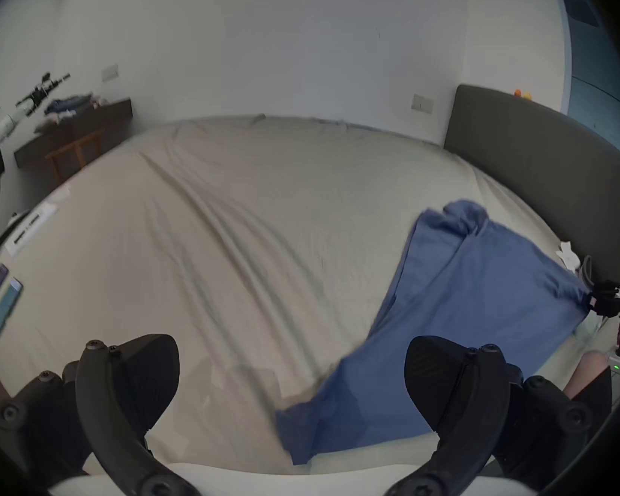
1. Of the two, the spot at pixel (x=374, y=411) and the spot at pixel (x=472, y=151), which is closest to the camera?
the spot at pixel (x=374, y=411)
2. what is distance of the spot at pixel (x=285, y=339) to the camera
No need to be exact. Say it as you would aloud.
two hundred twelve millimetres
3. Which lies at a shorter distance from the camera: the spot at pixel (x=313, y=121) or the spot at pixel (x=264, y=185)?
the spot at pixel (x=264, y=185)
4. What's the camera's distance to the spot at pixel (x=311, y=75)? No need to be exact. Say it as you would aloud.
nine hundred seventy-three millimetres
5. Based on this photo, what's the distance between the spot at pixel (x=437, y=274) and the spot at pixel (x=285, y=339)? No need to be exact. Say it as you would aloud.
two hundred fifty-one millimetres
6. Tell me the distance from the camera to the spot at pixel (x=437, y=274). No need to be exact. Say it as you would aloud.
three hundred four millimetres
